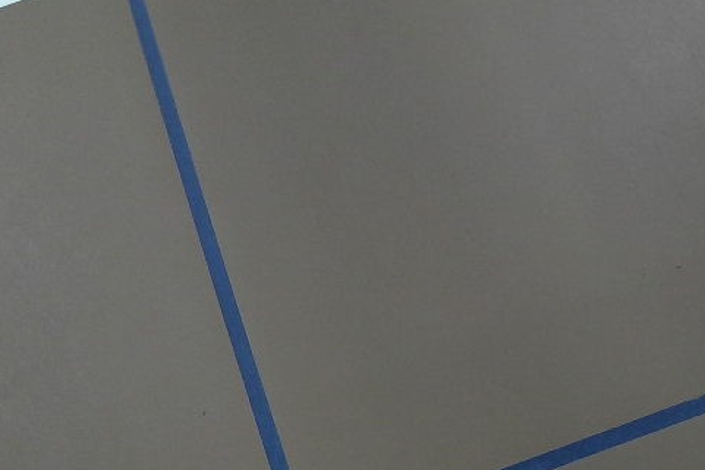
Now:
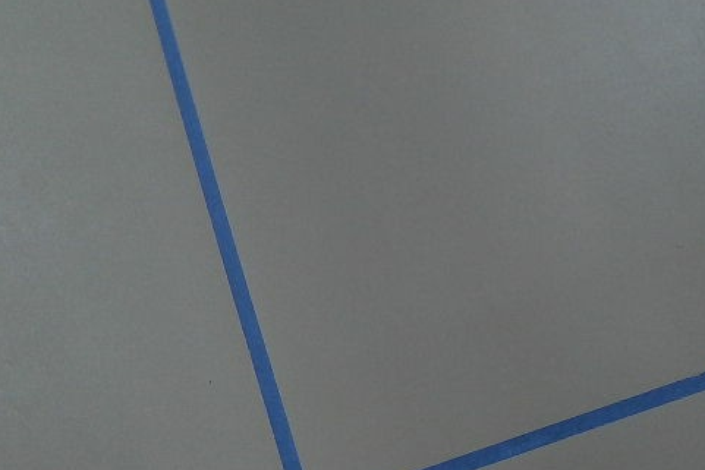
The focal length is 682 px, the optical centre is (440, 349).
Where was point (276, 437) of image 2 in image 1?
[272, 468]
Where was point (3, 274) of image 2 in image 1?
out of view
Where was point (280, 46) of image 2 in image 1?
[269, 68]
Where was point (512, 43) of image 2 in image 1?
[504, 61]
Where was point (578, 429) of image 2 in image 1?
[578, 455]
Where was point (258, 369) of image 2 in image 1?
[253, 399]
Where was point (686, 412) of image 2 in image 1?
[688, 435]
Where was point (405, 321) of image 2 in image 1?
[401, 347]
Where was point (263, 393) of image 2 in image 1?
[258, 423]
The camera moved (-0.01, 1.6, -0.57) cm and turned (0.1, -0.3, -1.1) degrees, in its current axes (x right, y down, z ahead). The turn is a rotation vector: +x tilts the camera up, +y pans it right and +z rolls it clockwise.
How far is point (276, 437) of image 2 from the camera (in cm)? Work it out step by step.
Match in image 1: (272, 468)
Lens distortion: small
Corrected for the turn = (272, 468) rotated by (-0.1, 0.3, 1.1) degrees = (273, 466)
Parallax in y = 466 − 437 = 29 px
Pixels from centre = 466 − 349 = 117 px
Depth = (focal length × move down − pixels from centre × move ahead) ÷ parallax = (682 × 1.6 − 117 × (-0.57)) ÷ 29 = (1091.2 − (-66.69)) ÷ 29 = 1157.89 ÷ 29 = 39.9 cm
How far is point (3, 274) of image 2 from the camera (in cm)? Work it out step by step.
Match in image 1: out of view, so can't triangulate
Depth ≈ 41.7 cm
